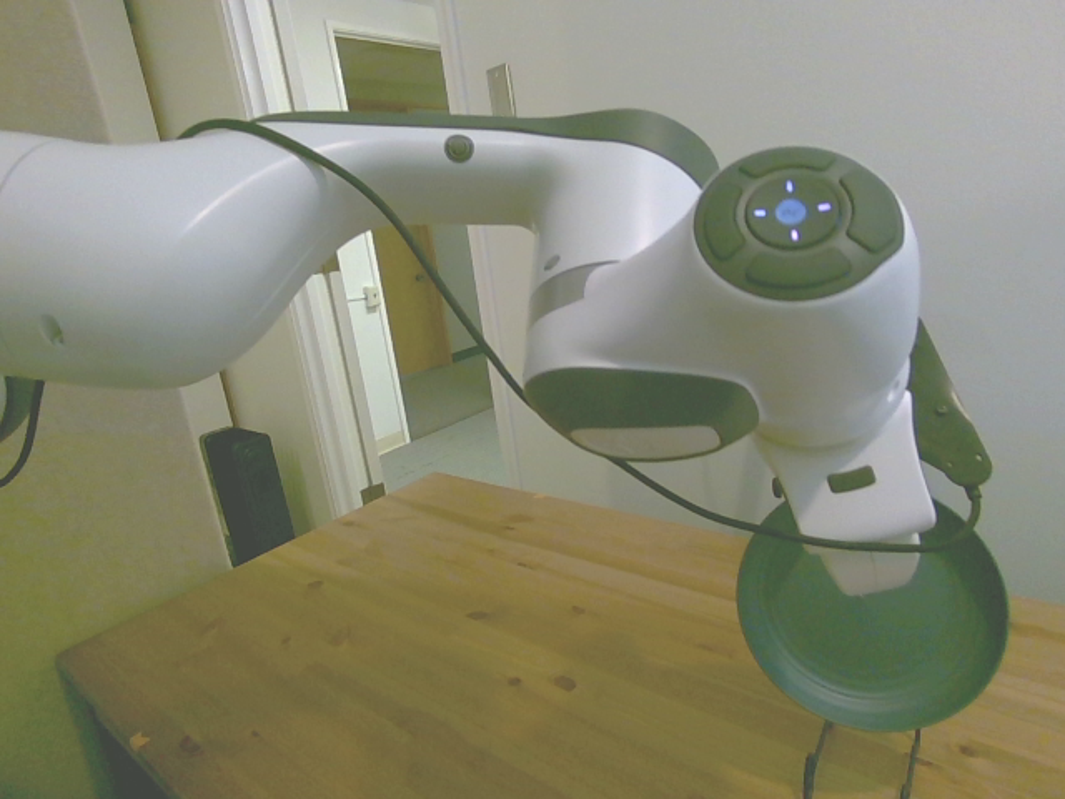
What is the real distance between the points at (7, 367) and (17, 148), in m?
0.09
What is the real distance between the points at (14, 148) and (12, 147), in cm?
0.2
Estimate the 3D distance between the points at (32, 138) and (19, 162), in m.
0.02
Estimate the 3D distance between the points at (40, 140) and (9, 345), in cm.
8.7
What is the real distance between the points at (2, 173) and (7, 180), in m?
0.004
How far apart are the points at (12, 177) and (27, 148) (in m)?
0.02
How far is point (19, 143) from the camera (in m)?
0.27
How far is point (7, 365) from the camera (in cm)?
28.2
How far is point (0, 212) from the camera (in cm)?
25.3
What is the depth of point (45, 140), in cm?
27.4
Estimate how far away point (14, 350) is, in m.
0.27
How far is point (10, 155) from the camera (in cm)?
26.1
